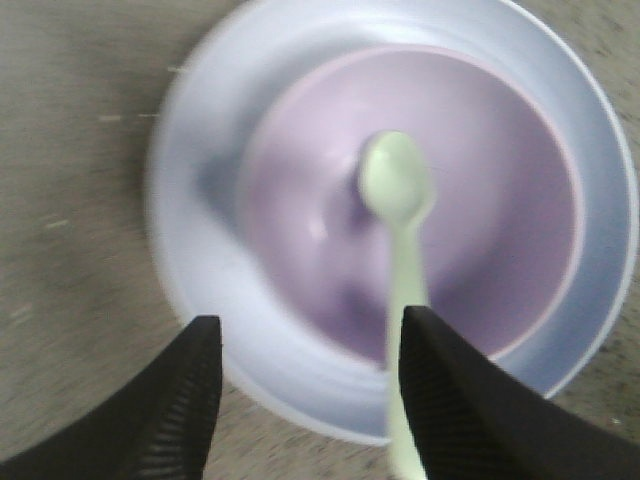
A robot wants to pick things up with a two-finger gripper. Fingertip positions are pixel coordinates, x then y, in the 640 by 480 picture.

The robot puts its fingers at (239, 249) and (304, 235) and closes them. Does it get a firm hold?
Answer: Yes

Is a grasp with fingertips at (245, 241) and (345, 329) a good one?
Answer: No

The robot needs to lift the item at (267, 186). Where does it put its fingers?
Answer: [[344, 146], [345, 32]]

